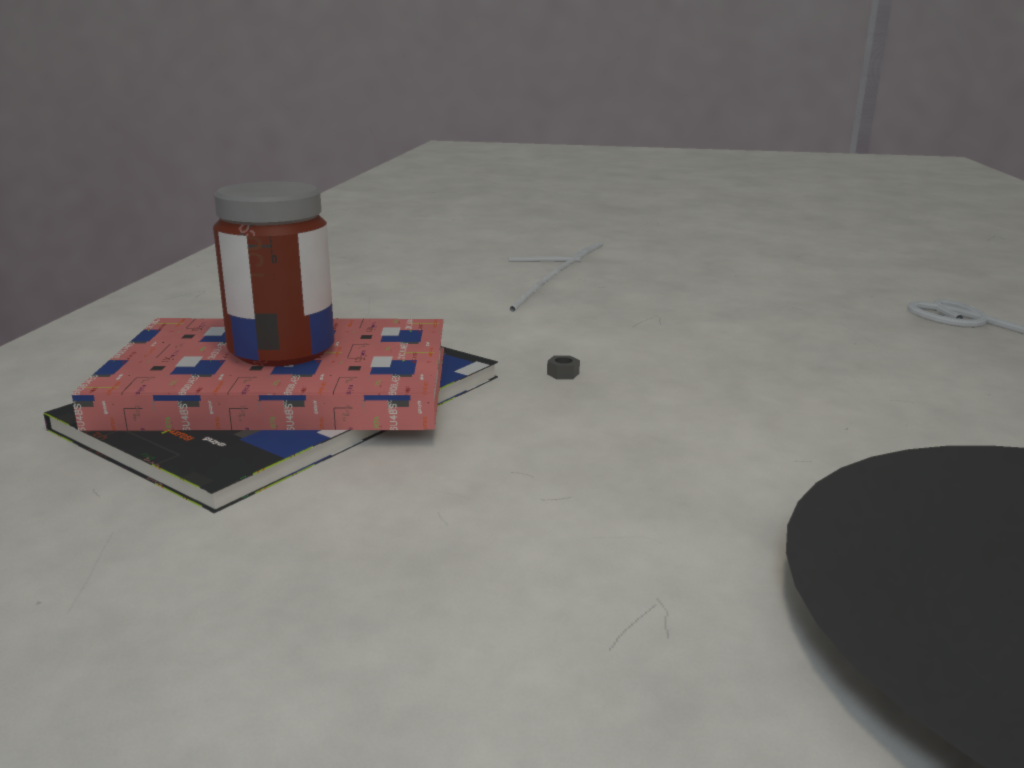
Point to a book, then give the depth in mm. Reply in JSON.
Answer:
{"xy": [246, 396], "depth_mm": 471}

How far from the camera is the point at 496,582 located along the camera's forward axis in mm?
369

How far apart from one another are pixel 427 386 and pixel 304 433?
7.1 cm

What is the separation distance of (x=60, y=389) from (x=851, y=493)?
47.3 cm

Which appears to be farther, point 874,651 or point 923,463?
point 923,463

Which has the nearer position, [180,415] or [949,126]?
[180,415]

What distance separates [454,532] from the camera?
0.405 metres

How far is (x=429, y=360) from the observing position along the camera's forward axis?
0.520m

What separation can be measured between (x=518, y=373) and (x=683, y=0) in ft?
8.376

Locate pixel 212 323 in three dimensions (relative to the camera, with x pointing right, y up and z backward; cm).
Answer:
(-19.8, 4.0, -58.0)

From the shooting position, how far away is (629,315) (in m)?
0.720

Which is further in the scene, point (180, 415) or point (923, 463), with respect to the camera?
point (180, 415)

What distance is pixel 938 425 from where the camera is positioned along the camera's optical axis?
524 millimetres

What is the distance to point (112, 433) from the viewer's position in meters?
0.472

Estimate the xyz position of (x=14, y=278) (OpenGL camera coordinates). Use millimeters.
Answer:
(-1661, 352, -2925)

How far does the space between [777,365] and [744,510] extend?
8.48 inches

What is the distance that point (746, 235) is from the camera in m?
1.014

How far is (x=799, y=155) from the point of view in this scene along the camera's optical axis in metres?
1.699
